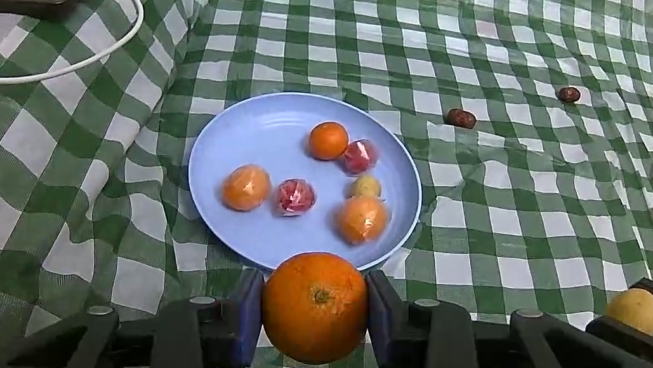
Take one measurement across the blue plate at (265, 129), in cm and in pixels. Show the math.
Real span: about 19.8 cm
Edges: (189, 181), (419, 181)
Apparent span = 419 - 189 = 230 px
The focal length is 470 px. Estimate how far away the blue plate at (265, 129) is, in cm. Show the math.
Depth = focal length * real span / apparent span = 470 * 19.8 / 230 = 40.5 cm
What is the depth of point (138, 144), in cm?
38.3
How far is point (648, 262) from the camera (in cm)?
41.1
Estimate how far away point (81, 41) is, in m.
0.308
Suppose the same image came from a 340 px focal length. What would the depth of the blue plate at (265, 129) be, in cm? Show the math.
Depth = focal length * real span / apparent span = 340 * 19.8 / 230 = 29.3 cm
